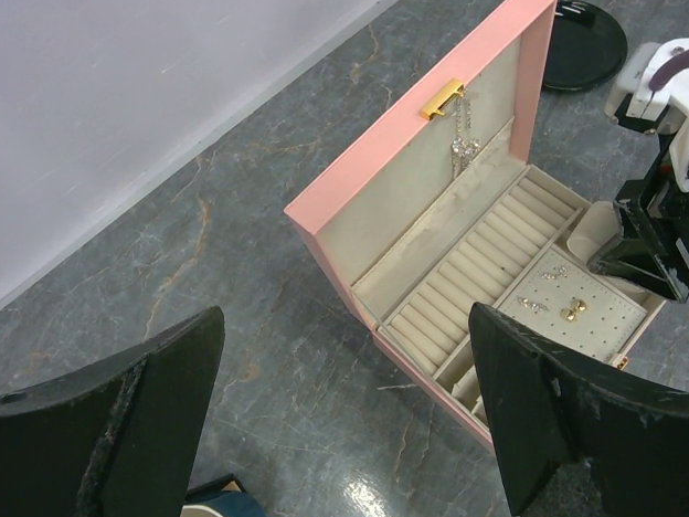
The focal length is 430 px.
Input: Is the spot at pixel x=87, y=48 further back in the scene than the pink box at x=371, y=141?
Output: yep
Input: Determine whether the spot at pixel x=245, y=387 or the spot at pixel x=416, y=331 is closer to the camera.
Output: the spot at pixel x=416, y=331
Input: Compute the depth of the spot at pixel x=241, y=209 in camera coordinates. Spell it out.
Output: fifty-three centimetres
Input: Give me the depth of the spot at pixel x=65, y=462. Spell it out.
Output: seven centimetres
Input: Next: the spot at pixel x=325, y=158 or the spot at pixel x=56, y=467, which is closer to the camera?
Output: the spot at pixel x=56, y=467
